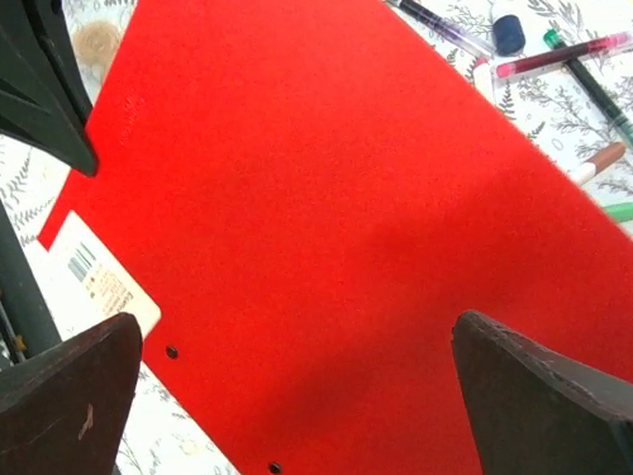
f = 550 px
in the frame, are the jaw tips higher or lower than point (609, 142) Lower.
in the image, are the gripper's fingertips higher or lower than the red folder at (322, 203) Lower.
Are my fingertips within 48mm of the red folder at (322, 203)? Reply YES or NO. NO.
